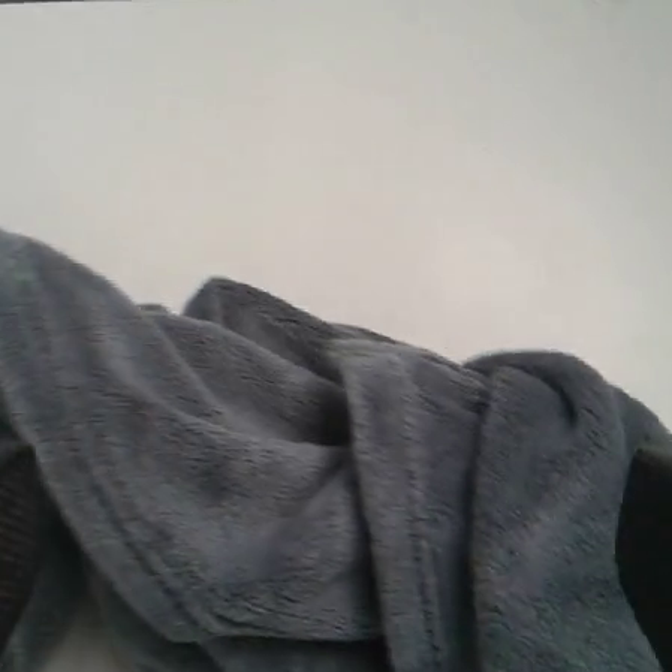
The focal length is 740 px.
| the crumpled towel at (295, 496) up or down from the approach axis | down |
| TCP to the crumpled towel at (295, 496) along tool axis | 0.10 m |
